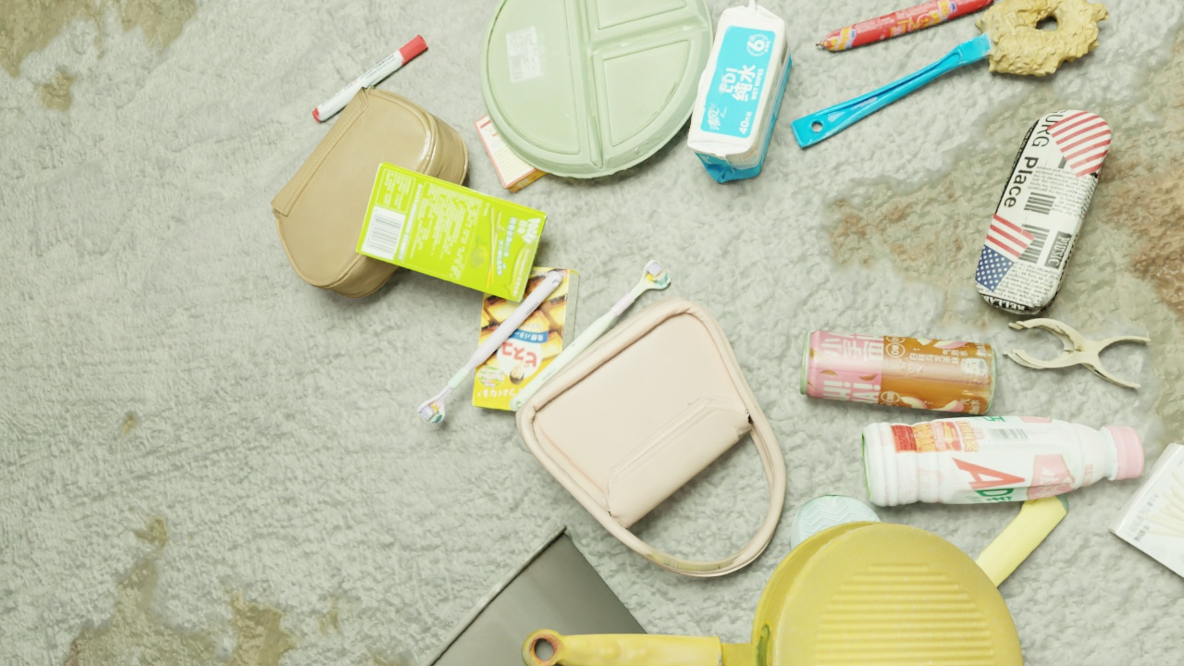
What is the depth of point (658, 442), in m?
0.69
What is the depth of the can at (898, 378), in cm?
69.8
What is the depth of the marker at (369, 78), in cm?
89.3
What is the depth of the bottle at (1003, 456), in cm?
67.0
